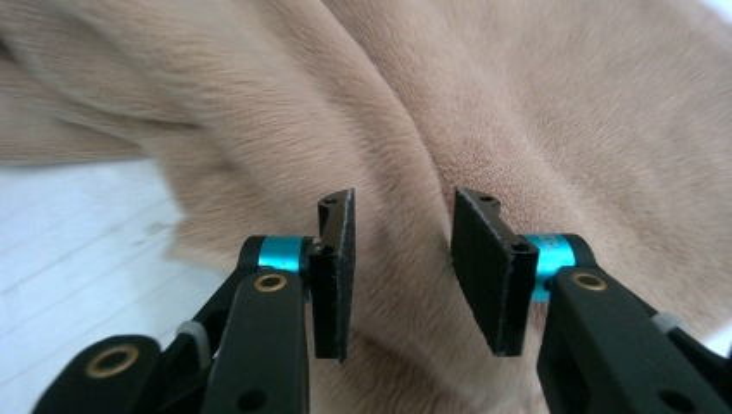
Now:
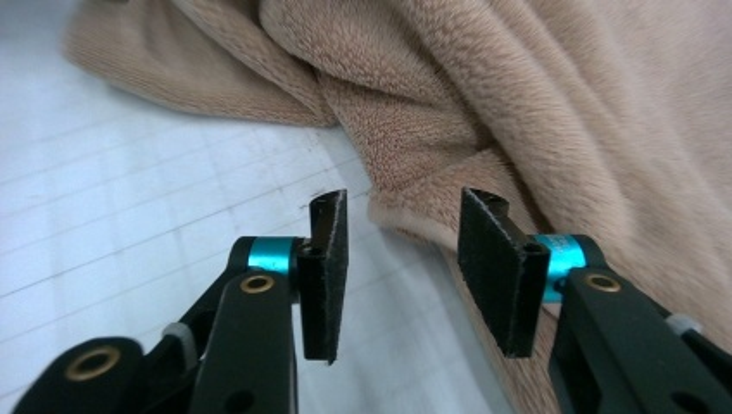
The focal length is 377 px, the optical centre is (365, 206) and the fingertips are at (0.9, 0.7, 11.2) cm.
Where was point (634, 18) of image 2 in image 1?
out of view
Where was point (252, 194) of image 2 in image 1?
[89, 238]
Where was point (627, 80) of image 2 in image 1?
[445, 54]
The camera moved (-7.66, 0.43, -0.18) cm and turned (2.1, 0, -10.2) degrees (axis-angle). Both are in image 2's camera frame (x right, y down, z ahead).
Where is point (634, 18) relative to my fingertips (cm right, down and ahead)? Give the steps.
Match in image 1: out of view, so can't triangulate
Estimated depth ≈ 21.7 cm
Right of the camera ≈ 15.7 cm
Down from the camera ≈ -11.0 cm
Offset = (right, down, depth) − fingertips = (15.7, -11.0, 21.7) − (0.9, 0.7, 11.2) = (14.8, -11.7, 10.5) cm
Would the fingertips close on that exact spot? no
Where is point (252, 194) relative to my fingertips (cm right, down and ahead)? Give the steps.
Match in image 1: (89, 238)
Lens distortion: small
With the camera's turn undone = (89, 238) rotated by (-2.1, 0, 10.2) degrees = (86, 202)
Disparity in x = 86 − 252 = -166 px
Pixels from centre = 86 − 365 = -279 px
Depth = (focal length × move right − pixels from centre × move ahead) / disparity = (377 × (-7.66) − (-279) × (-0.18)) / (-166) = (-2887.82 − 50.22) / (-166) = -2938.04 / (-166) = 17.7 cm
Right of the camera = (x − centre x) × depth / focal length = (252 − 365) × 17.7 / 377 = -5.3 cm
Down from the camera = (y − centre y) × depth / focal length = (194 − 206) × 17.7 / 377 = -0.6 cm
Offset = (right, down, depth) − fingertips = (-5.3, -0.6, 17.7) − (0.9, 0.7, 11.2) = (-6.2, -1.3, 6.5) cm
Would the fingertips close on that exact spot? no
